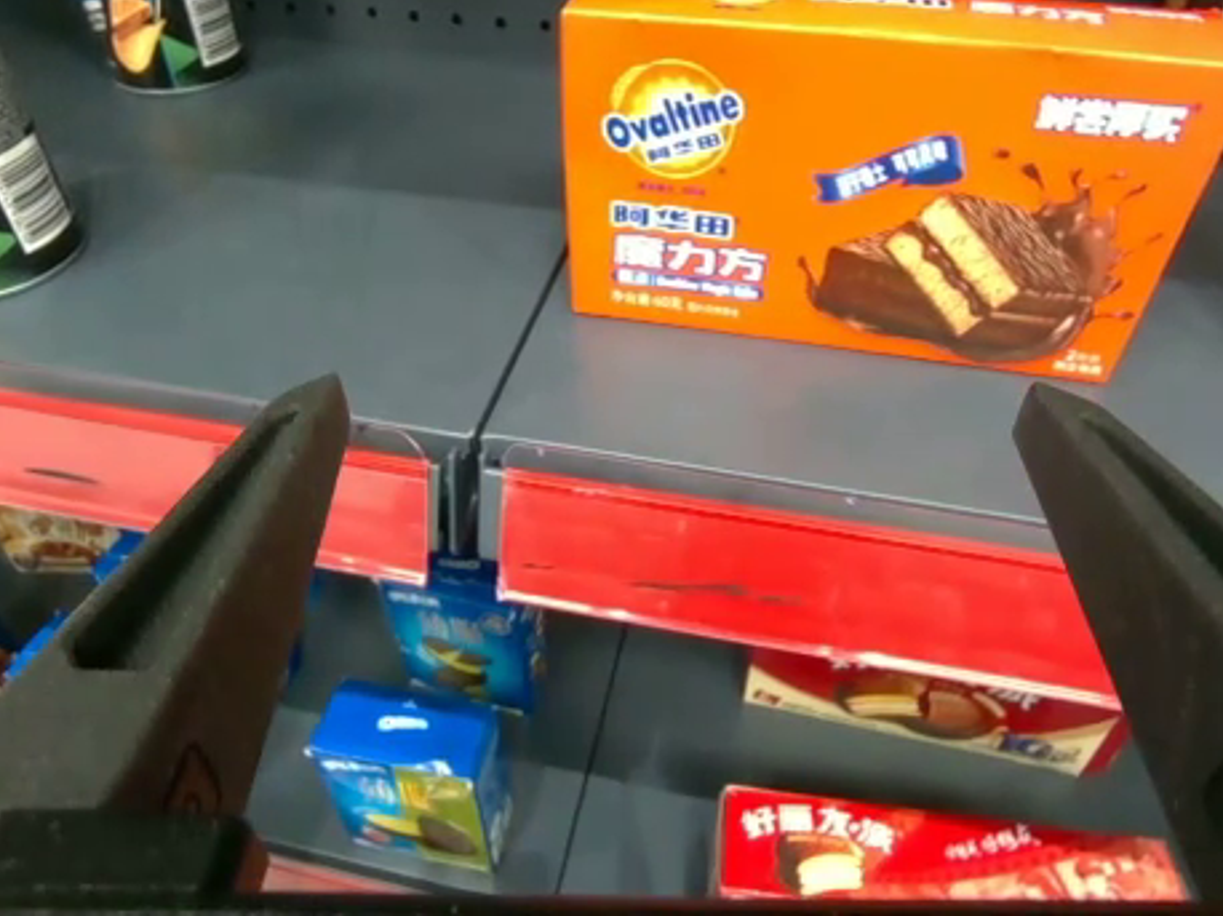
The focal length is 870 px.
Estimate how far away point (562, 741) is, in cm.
59.7
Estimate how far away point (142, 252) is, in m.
0.330
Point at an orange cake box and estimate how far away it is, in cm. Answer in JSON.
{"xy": [887, 172], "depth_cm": 24.1}
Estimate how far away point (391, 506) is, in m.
0.258
